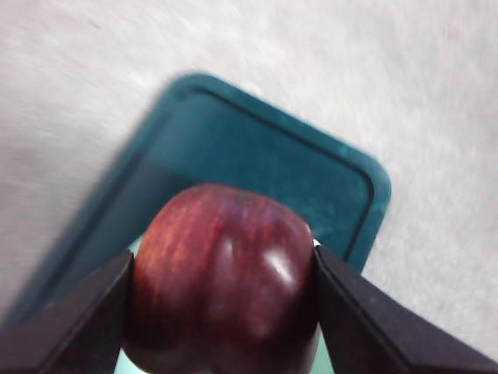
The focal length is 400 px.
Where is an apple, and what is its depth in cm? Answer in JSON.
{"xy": [222, 303], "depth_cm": 9.4}
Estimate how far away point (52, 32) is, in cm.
29.2
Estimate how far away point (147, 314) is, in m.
0.10
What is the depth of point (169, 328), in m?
0.10
